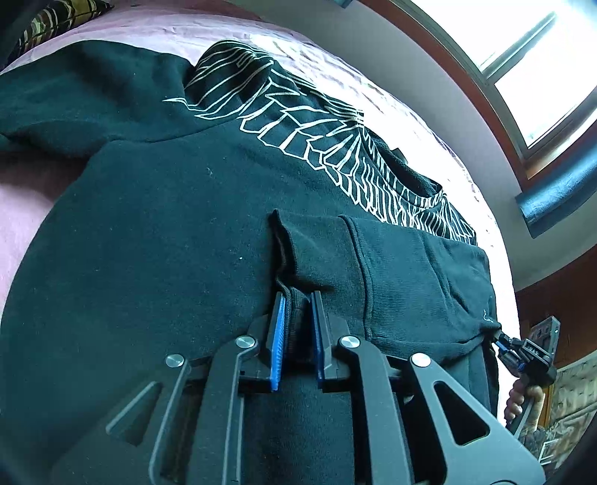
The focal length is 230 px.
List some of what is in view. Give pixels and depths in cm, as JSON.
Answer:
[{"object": "black sweater", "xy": [156, 231], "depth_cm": 9.5}]

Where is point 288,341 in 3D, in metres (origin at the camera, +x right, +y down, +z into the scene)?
(-0.005, 0.051, 0.109)

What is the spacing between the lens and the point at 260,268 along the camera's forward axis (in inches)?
4.88

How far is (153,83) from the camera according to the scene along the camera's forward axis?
0.123 meters

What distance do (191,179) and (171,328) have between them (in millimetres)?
81

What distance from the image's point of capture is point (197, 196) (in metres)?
0.117

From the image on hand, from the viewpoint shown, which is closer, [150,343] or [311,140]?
[150,343]

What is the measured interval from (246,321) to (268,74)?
20.9 cm

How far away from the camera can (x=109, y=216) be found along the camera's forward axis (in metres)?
0.080

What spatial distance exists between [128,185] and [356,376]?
0.127 m

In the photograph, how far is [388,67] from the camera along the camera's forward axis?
551 mm

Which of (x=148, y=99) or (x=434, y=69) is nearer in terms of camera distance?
(x=148, y=99)

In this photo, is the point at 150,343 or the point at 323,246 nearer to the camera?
the point at 150,343

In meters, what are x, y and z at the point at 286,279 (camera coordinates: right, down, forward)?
(-0.006, 0.021, 0.125)

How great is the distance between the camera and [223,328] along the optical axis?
9.7cm

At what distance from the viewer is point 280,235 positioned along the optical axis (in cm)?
13.8

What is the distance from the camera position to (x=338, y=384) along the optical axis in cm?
6.3

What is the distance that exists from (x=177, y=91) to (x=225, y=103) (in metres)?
0.045
